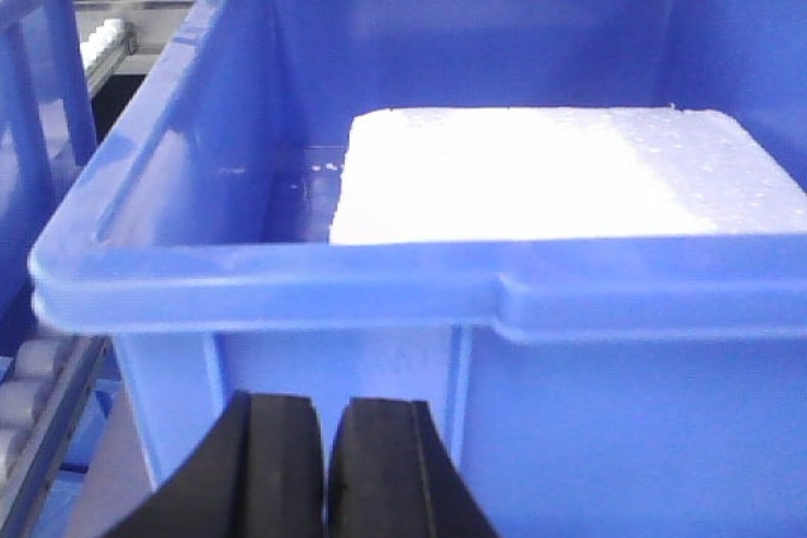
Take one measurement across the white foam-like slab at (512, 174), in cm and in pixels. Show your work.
True size: about 24.4 cm
Edge pixels: (343, 177), (784, 171)
Apparent size = sqrt((784 - 343)^2 + (177 - 171)^2) = 441 px
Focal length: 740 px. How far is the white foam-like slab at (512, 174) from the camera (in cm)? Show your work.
Depth = focal length * true size / apparent size = 740 * 24.4 / 441 = 40.9 cm
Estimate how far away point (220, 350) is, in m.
0.20
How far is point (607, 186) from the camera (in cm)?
40.8
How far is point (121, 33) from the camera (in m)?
0.89
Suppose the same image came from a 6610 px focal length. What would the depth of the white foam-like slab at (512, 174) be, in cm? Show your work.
Depth = focal length * true size / apparent size = 6610 * 24.4 / 441 = 365.7 cm
